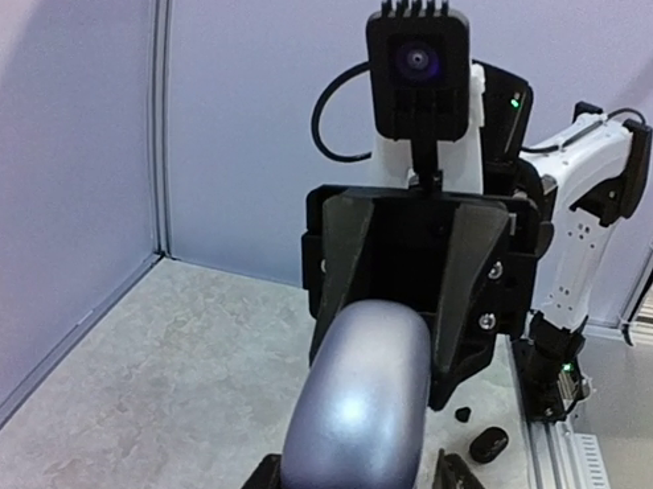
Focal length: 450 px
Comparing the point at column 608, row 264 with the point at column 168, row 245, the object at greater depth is the point at column 168, row 245.
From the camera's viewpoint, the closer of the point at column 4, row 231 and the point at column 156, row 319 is the point at column 4, row 231.
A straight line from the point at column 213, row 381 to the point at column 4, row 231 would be 36.8 centimetres long.
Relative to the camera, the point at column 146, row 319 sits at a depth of 72.8 centimetres.
